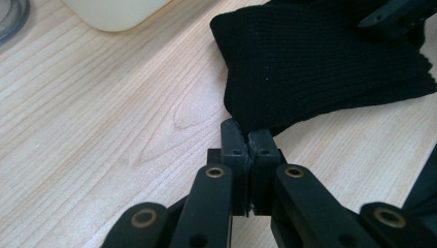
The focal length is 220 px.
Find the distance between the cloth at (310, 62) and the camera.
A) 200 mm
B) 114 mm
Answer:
B)
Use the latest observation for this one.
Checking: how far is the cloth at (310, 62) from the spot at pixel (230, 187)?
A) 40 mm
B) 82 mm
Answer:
B)
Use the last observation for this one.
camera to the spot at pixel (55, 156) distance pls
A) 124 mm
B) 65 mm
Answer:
A)
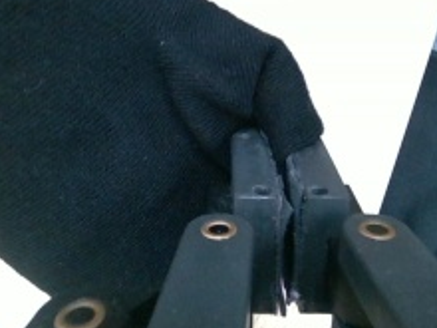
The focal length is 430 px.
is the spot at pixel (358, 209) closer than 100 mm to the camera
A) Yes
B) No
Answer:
A)
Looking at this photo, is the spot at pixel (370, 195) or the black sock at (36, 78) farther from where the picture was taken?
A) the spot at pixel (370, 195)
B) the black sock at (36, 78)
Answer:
A)
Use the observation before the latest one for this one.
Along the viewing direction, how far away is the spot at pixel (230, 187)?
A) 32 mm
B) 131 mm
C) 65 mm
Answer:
C)
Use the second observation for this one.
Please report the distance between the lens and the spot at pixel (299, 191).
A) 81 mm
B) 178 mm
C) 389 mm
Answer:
A)
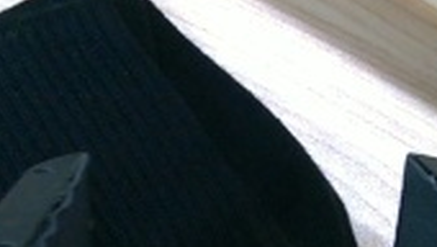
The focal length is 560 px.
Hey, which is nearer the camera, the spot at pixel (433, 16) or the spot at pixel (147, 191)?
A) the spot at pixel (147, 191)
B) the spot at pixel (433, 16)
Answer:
A)
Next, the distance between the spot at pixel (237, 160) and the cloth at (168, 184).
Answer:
18 mm.
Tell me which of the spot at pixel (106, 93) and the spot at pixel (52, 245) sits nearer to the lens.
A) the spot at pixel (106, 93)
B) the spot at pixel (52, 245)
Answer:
B)
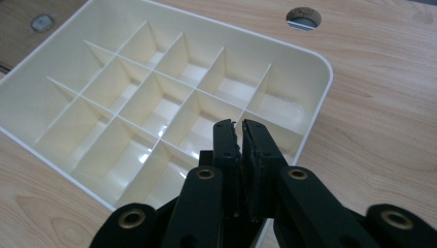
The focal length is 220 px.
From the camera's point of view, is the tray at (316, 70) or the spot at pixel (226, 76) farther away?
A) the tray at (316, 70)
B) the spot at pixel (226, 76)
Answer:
B)
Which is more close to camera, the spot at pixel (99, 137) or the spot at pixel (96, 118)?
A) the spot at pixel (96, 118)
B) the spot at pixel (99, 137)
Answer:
B)
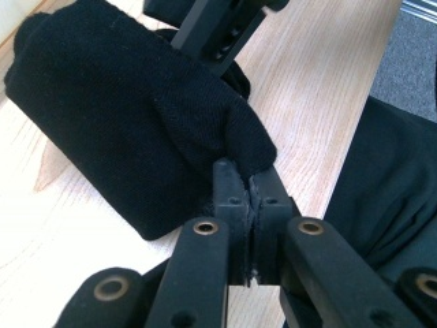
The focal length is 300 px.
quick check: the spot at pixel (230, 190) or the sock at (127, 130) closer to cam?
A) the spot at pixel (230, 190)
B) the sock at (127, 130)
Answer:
A)
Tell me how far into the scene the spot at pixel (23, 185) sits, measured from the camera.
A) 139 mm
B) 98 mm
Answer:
A)
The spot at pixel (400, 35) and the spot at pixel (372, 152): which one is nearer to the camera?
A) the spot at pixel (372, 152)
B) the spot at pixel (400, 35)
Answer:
A)
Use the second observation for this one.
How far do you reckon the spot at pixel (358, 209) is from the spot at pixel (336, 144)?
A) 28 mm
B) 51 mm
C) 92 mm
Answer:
B)
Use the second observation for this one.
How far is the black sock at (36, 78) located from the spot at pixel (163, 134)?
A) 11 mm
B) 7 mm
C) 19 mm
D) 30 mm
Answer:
D)
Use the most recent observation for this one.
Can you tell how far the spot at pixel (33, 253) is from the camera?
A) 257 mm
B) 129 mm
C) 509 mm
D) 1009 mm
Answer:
B)
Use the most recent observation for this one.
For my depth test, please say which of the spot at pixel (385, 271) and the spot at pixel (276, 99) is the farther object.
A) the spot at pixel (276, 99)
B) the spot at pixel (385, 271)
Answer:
B)
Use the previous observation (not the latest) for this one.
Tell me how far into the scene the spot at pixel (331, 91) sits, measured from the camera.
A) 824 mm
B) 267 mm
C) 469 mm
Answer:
B)
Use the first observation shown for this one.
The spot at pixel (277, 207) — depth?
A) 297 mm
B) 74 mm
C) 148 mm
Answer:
B)
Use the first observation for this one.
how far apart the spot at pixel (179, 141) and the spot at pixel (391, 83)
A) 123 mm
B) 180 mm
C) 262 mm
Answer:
A)
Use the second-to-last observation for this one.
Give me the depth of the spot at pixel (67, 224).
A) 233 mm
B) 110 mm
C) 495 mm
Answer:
A)
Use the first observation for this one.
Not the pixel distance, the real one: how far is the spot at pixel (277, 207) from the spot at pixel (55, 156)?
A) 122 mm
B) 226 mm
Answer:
A)
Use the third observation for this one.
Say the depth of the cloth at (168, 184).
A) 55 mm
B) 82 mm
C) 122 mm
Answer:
C)
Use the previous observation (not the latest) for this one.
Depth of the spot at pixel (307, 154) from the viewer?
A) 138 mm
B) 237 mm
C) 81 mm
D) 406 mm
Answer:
B)
